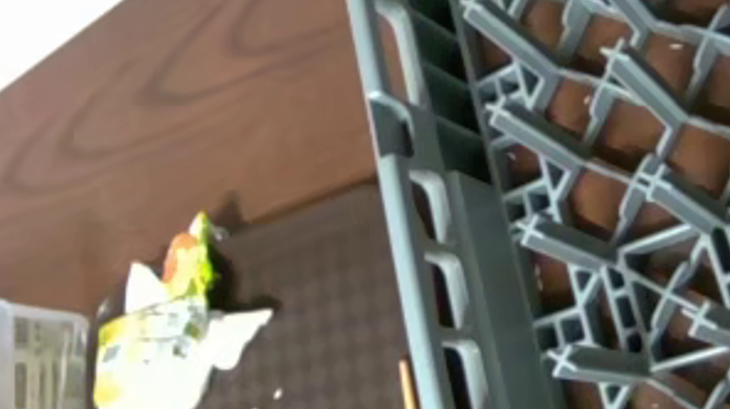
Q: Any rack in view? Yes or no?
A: yes
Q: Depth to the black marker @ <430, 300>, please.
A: This image doesn't seem to have a black marker in it.
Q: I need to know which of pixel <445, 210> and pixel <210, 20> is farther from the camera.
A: Pixel <210, 20>, by depth.
